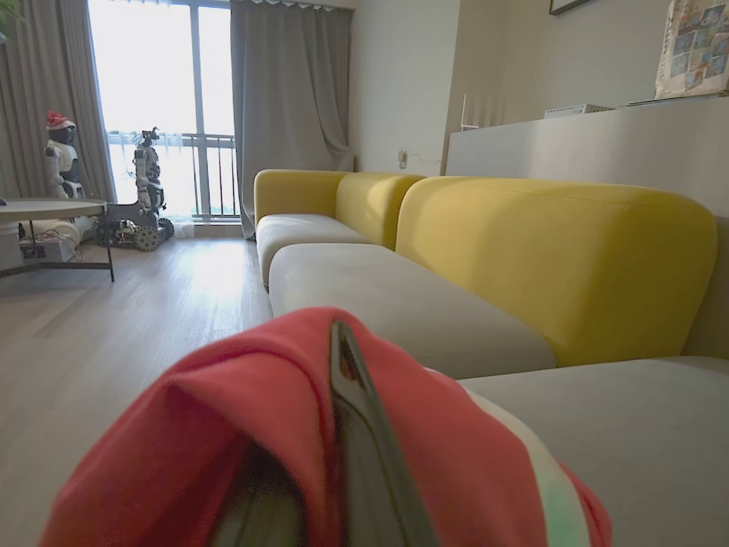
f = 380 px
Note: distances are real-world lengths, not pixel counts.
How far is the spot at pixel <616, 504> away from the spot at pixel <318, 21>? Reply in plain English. The 3D distance between the spot at pixel <616, 504> and the spot at pixel <318, 21> comes to 3.98 metres.
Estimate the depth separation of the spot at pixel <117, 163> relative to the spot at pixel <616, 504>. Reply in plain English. The depth of the spot at pixel <117, 163> exceeds that of the spot at pixel <616, 504> by 2.77 metres.
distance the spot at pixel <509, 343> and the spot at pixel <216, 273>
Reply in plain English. Taking depth into account, the spot at pixel <509, 343> and the spot at pixel <216, 273> are 1.98 metres apart.
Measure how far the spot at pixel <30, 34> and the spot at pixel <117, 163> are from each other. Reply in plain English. The segment joining the spot at pixel <30, 34> and the spot at pixel <117, 163> has a length of 1.13 metres.
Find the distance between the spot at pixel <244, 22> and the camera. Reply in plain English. The spot at pixel <244, 22> lies at roughly 3.21 metres from the camera.
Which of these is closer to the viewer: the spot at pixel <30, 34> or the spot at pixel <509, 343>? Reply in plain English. Out of the spot at pixel <30, 34> and the spot at pixel <509, 343>, closest to the camera is the spot at pixel <509, 343>.
